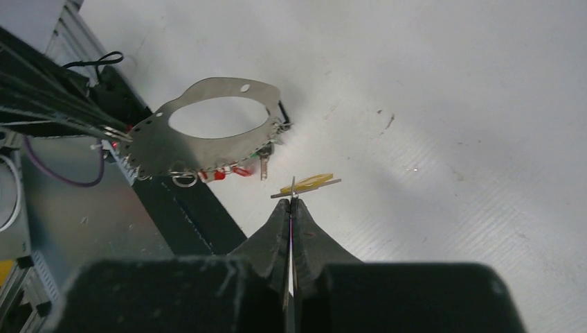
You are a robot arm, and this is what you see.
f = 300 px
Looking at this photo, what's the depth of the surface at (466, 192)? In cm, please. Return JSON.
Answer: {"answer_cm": 28.5}
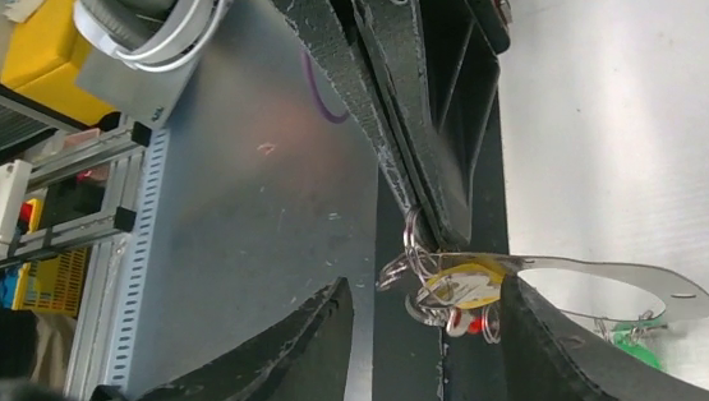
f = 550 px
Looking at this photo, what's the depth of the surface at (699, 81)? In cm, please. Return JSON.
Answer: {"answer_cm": 38.1}
